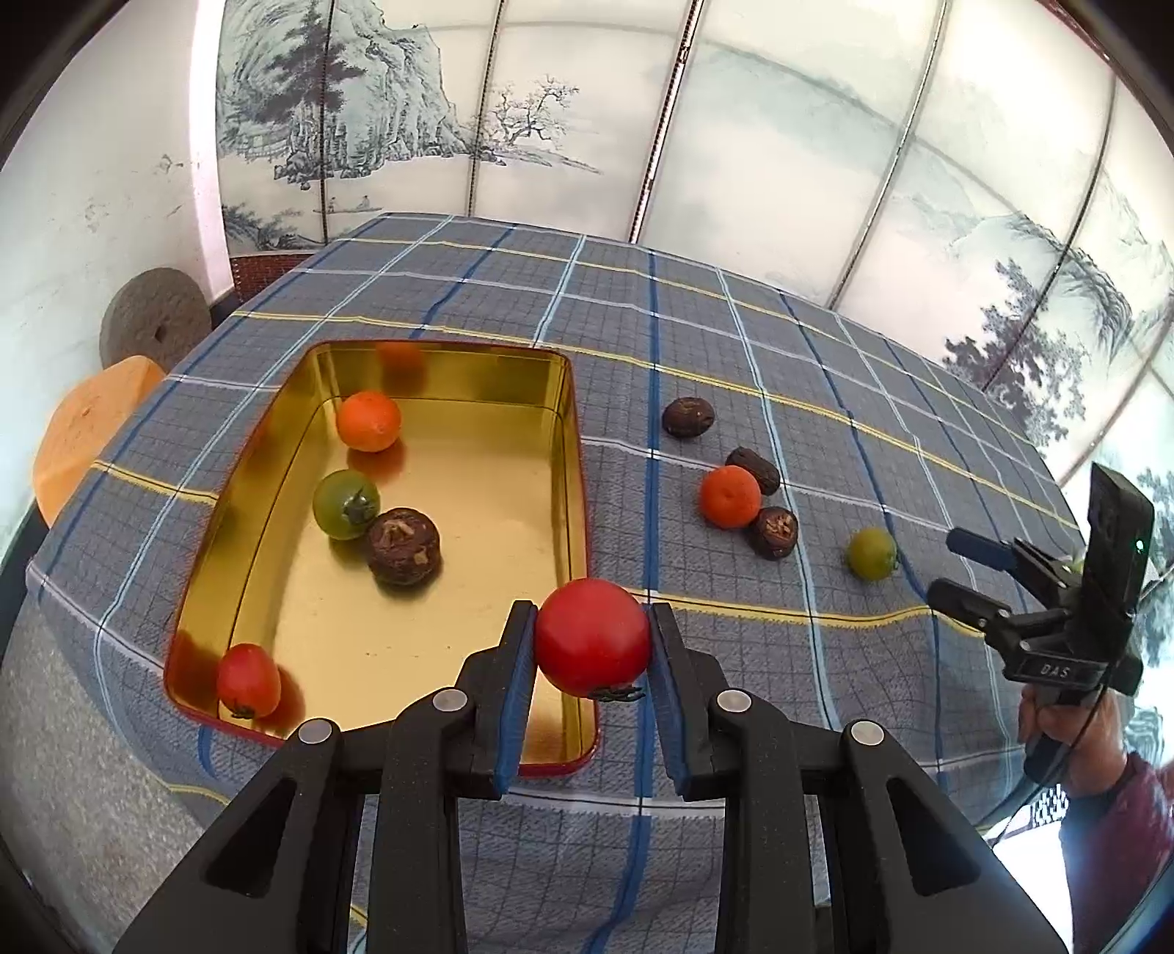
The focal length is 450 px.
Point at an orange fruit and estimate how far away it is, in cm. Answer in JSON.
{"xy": [731, 498], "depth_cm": 25.6}
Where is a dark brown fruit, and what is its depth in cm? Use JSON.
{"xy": [401, 538], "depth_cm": 20.0}
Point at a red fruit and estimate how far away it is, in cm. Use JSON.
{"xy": [593, 641], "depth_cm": 10.4}
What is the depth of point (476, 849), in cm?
14.0
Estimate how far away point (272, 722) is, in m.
0.15
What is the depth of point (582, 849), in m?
0.15
